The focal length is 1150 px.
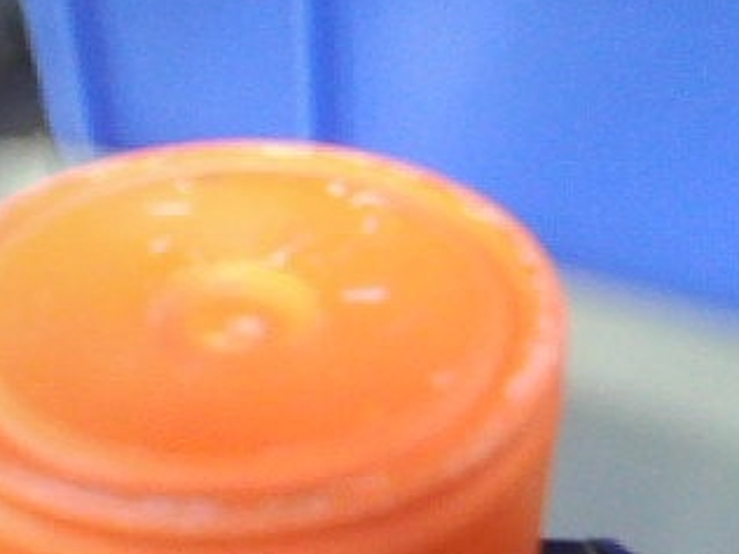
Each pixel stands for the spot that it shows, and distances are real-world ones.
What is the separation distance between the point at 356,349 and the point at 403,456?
10 mm

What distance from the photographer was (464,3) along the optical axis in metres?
0.240

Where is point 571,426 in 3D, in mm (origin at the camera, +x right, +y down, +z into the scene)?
(41, 31, 240)

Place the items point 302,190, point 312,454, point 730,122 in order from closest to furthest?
point 312,454, point 302,190, point 730,122

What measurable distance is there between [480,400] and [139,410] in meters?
0.020

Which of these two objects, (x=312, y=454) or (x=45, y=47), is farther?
(x=45, y=47)

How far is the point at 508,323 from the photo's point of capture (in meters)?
0.074

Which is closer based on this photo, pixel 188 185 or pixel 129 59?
pixel 188 185

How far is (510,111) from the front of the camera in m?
0.249

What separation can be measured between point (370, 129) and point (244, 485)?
8.31 inches

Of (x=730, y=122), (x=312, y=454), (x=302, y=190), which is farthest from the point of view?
(x=730, y=122)

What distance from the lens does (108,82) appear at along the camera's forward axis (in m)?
0.302

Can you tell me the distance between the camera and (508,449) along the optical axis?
6.7 centimetres

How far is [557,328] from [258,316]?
19 mm

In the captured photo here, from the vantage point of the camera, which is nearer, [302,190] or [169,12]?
[302,190]

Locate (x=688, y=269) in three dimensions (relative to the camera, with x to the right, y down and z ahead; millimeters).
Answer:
(65, -1, 248)

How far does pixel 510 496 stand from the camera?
68 millimetres

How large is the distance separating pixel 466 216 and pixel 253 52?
19.9cm

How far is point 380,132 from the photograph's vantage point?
0.267 meters

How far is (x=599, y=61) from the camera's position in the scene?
0.767ft

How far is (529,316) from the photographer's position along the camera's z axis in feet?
0.245

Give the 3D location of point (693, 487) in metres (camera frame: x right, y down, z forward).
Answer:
(0.060, 0.040, 0.226)
